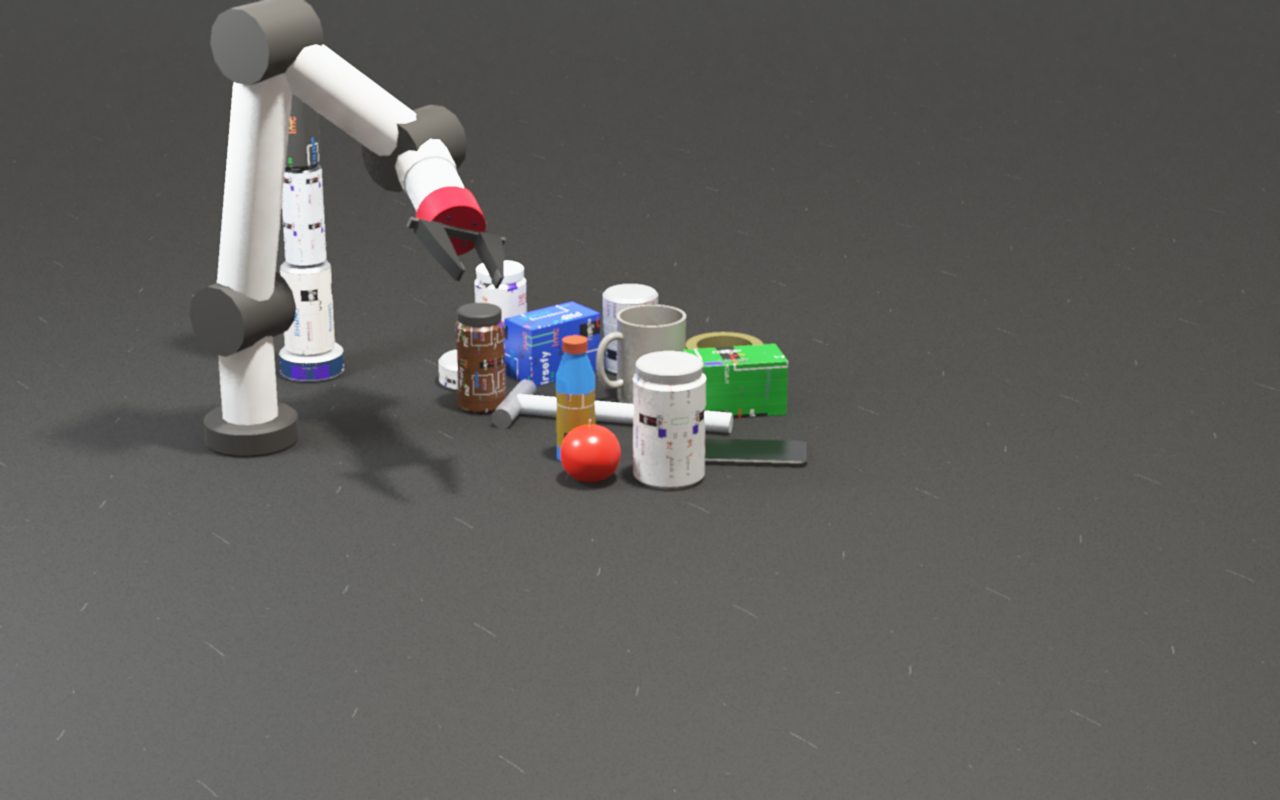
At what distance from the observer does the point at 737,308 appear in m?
3.239

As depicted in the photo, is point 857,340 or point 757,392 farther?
point 857,340

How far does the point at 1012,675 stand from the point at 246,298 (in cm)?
104.6

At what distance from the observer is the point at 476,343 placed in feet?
9.170

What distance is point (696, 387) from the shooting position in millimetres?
2567

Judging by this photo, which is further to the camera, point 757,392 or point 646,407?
point 757,392

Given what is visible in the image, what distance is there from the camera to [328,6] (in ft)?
17.940

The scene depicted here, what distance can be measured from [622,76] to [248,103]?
2.244 metres

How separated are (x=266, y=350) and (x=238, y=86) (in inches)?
13.31

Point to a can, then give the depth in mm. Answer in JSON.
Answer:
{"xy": [304, 217], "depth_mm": 2877}

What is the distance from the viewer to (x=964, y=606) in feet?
7.582

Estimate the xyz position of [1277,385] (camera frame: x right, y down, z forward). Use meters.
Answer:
(0.854, -0.019, 2.932)

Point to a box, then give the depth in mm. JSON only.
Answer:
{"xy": [744, 380], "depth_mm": 2804}

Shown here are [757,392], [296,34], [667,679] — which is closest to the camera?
[667,679]

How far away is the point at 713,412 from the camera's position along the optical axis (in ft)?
9.091

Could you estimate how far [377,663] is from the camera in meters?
2.192

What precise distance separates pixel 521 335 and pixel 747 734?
98.5 cm

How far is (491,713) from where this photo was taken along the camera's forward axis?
2.097m

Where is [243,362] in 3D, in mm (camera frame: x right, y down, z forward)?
(-485, -46, 2678)
